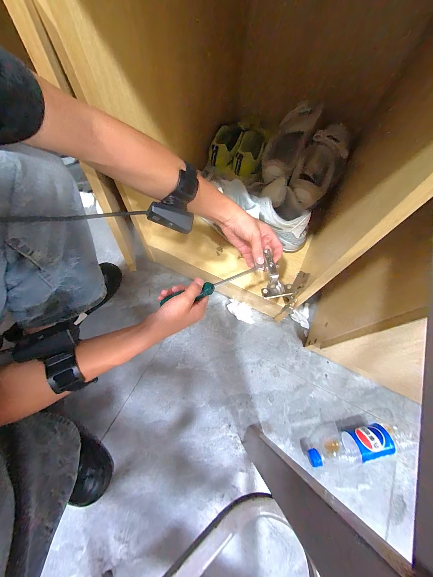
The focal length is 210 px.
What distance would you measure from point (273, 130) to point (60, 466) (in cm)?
86.7

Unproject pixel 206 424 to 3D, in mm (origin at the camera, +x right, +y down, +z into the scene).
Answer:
(-23, 310, 485)

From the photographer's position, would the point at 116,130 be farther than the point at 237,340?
No

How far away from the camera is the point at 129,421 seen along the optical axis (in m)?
0.48

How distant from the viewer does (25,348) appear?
0.881ft

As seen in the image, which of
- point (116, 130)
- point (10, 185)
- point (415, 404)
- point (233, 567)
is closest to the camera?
point (10, 185)

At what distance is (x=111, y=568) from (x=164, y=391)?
294 millimetres

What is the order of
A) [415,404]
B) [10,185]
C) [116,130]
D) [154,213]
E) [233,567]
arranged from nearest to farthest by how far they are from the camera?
[10,185] < [116,130] < [154,213] < [233,567] < [415,404]

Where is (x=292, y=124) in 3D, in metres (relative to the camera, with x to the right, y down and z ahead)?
(0.205, -0.443, 0.576)

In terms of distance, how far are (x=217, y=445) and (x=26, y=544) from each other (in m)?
0.33

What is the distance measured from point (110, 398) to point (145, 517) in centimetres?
23.3

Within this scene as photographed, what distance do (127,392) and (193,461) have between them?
8.15 inches

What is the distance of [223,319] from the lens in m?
0.58

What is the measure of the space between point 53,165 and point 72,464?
434 millimetres

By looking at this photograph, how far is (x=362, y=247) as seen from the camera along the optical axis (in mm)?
268

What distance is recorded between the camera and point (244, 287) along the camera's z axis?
1.698 ft

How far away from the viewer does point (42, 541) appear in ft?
0.76

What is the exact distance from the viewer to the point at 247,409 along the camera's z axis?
1.638 feet

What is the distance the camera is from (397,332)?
296 mm

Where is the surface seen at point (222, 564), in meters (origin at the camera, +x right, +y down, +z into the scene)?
(0.011, 0.513, 0.396)

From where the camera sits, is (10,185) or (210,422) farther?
(210,422)

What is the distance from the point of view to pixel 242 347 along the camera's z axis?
1.827ft

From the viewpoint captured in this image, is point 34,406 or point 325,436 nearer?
point 34,406
